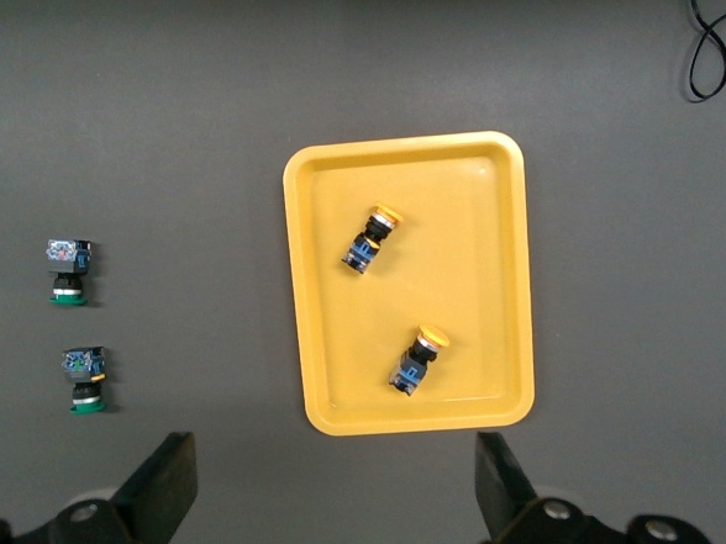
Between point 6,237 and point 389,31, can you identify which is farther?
point 6,237

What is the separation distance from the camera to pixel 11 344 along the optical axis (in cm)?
59.6

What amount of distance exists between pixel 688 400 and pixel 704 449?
6.6 centimetres

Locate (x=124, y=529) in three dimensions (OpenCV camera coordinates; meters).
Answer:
(-0.050, 0.054, 0.097)

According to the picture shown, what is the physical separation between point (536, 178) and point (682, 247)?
18.9cm

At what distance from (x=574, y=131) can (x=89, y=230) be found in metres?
0.589

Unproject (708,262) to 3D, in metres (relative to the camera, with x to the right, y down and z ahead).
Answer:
(0.403, -0.011, 0.557)

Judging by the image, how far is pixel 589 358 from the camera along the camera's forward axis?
0.572 m

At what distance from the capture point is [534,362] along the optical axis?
1.884 ft

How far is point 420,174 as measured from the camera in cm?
55.8

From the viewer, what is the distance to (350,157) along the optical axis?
1.775 feet

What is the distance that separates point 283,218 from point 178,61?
0.725ft

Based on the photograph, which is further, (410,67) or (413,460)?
(413,460)

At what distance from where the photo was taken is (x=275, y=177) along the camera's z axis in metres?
0.566

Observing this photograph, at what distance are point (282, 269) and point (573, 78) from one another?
40.1 centimetres

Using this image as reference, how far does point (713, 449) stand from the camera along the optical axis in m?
0.576

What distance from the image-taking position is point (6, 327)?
1.949 feet

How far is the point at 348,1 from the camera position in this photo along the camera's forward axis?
54.6cm

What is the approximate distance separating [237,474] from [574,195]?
535 millimetres

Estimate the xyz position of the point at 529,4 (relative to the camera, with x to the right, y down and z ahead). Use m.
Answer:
(0.187, -0.301, 0.540)

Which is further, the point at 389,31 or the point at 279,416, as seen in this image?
the point at 279,416
